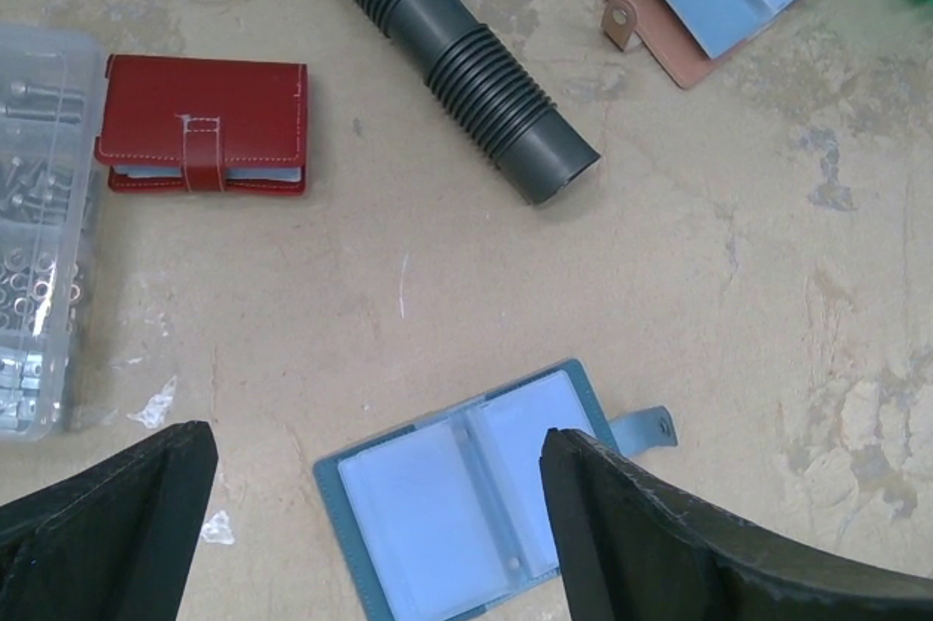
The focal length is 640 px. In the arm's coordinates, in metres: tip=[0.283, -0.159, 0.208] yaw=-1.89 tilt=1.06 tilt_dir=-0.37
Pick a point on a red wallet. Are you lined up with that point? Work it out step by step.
Red wallet: pixel (206, 119)
Where the gripper would land if lowered vertically: (357, 456)
Gap right in the image ≈ -0.082 m
Gap up in the image ≈ 0.168 m
Image right, in the arm's axes = (cos(yaw), sin(yaw)) = (cos(-1.89), sin(-1.89)) = (-0.314, -0.949)
Image up, in the arm's axes = (-sin(yaw), cos(yaw)) = (0.949, -0.314)
Move = gap right · image right + gap up · image up = -0.082 · (-0.314, -0.949) + 0.168 · (0.949, -0.314) = (0.185, 0.025) m
Target = tip + move = (0.283, -0.159) + (0.185, 0.025) = (0.468, -0.134) m
Distance to move = √(0.185² + 0.025²) = 0.187 m
Lined up (within 0.02 m)? 0.187 ≥ 0.02, so no
